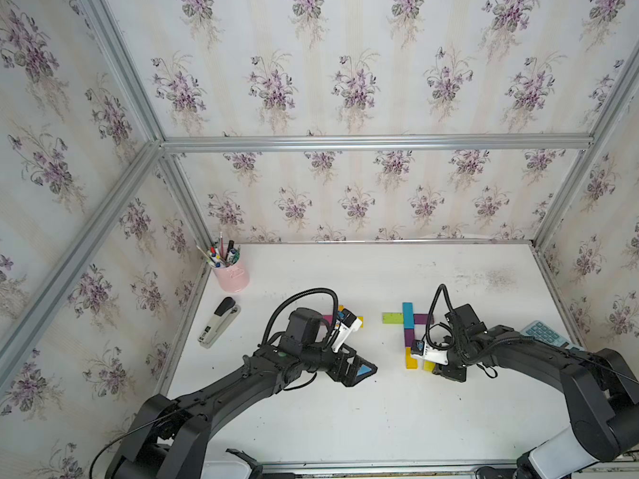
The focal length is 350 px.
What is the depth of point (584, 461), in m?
0.527
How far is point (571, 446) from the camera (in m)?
0.543
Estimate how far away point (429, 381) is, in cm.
91.0
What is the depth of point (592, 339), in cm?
102.7
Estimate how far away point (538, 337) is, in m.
0.983
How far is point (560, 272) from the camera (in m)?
1.187
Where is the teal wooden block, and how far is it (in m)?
(407, 308), 1.057 m
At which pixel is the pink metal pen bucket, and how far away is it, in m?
(235, 277), 1.047 m
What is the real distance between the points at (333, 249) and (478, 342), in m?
0.712
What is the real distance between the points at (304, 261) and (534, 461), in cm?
86.6
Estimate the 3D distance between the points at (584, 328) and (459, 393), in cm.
47.3
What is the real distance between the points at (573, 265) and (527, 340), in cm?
64.0
